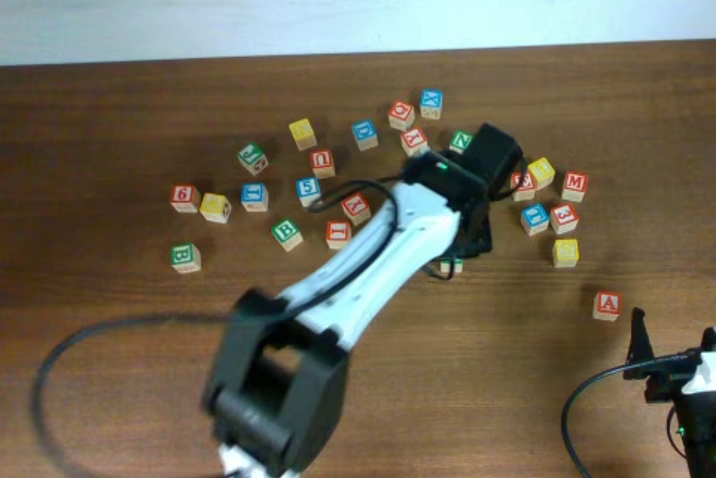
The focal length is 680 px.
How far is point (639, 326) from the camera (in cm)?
74.4
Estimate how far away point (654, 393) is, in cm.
72.8
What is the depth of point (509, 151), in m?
0.720
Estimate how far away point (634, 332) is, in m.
0.767
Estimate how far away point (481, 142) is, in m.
0.703
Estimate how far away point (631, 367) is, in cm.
72.8
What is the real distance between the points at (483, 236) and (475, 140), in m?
0.145
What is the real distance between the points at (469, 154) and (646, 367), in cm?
28.9
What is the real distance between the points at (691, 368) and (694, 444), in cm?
7.6
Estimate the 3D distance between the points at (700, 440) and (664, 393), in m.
0.064
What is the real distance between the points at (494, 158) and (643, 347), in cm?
25.4
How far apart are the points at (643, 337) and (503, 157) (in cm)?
24.5
